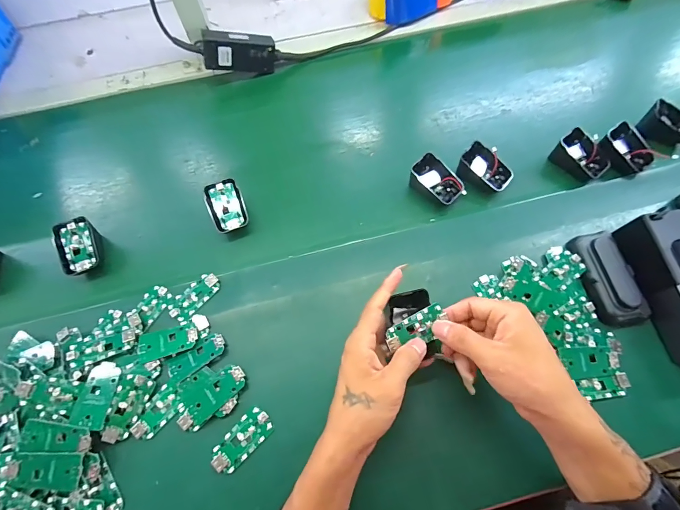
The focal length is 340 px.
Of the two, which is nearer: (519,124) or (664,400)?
(664,400)

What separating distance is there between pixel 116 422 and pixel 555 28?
963mm

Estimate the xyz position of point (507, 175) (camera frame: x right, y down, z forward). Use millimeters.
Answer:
(226, -108, 461)

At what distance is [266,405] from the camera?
35.8cm

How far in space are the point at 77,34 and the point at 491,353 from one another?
38.28 inches

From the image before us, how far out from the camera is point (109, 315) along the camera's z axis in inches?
15.81

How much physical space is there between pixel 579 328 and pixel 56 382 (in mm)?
554

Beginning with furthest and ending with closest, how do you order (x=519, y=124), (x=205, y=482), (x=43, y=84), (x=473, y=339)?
(x=43, y=84) > (x=519, y=124) > (x=205, y=482) > (x=473, y=339)

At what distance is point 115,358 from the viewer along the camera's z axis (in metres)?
0.366

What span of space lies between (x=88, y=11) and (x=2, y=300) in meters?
0.682

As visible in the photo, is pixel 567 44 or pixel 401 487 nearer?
pixel 401 487

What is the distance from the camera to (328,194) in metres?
0.781

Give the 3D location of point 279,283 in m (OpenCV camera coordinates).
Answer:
(-0.074, 0.035, 0.416)

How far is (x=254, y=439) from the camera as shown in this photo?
0.344 metres

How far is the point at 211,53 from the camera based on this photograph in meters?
0.553

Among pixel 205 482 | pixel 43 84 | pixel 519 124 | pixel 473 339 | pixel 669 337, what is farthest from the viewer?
pixel 43 84

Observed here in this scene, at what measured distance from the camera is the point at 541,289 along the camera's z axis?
15.12 inches

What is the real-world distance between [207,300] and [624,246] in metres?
0.488

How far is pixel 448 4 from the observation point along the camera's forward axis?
0.645 meters

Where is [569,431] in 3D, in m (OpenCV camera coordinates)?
(0.175, 0.135, 0.261)

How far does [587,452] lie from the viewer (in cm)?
26.1

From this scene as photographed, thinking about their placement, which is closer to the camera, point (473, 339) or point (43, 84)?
point (473, 339)

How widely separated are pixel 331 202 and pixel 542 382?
58.7 centimetres
